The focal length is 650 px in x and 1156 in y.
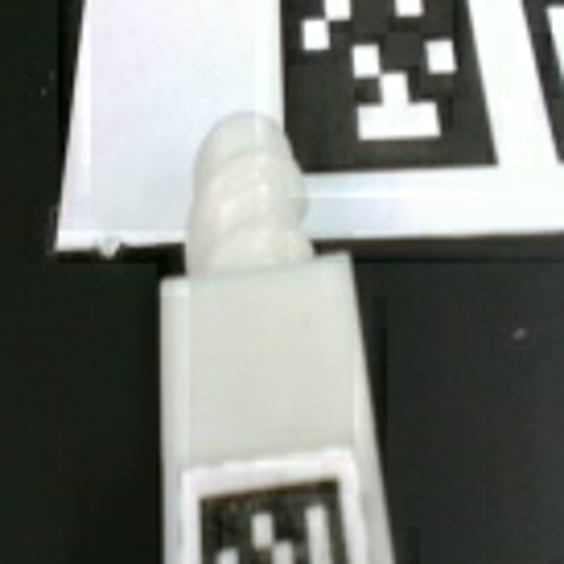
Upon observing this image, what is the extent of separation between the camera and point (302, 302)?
100 millimetres

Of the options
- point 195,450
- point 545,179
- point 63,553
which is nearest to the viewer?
point 195,450

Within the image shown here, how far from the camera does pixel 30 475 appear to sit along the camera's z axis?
0.121 m

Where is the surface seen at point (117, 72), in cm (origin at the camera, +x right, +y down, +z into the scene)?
(-4.1, -3.0, 16.0)

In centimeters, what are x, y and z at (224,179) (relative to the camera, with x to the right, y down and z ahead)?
(-1.0, -1.0, 11.6)

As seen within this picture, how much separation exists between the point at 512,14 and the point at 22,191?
123mm

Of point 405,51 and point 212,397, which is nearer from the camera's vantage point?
point 212,397

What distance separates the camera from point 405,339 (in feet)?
0.442

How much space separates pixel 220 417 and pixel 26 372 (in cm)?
5.7

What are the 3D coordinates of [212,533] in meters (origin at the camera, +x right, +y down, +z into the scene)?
(-0.009, 0.019, 0.086)

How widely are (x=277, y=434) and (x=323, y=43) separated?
0.088 meters

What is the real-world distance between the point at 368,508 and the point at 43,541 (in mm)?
63

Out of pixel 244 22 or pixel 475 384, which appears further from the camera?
pixel 244 22

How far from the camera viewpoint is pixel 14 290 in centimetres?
13.7

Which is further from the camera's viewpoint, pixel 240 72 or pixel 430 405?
pixel 240 72

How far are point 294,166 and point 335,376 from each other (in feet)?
0.110

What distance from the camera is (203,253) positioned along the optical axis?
11.4cm

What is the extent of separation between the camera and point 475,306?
0.138 meters

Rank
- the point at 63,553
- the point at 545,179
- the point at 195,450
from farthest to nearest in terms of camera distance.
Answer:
the point at 545,179 → the point at 63,553 → the point at 195,450

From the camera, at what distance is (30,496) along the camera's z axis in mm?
120

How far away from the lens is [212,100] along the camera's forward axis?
0.157m

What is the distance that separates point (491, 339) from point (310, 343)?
5.4cm

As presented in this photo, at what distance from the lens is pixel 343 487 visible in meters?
0.089
